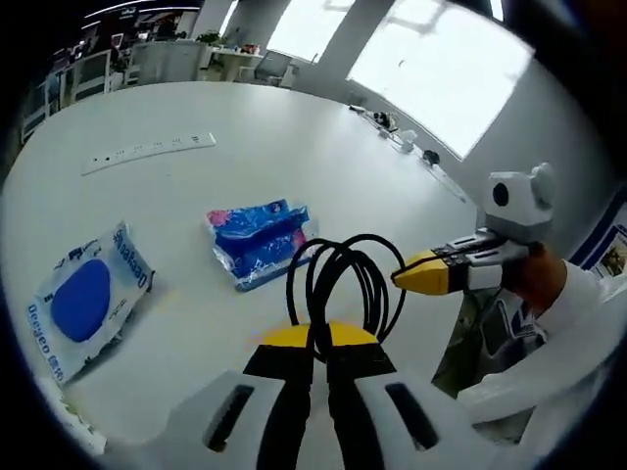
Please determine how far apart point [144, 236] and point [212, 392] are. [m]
About 0.234 metres.
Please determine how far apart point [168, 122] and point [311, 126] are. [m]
About 0.452 metres.
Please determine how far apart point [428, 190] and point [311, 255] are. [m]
About 0.702 metres.
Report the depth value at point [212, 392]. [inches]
Point [212, 392] sits about 1.7 inches away.
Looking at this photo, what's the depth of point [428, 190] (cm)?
Approximately 76.3 centimetres.
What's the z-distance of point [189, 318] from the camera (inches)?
6.5 inches from the camera.
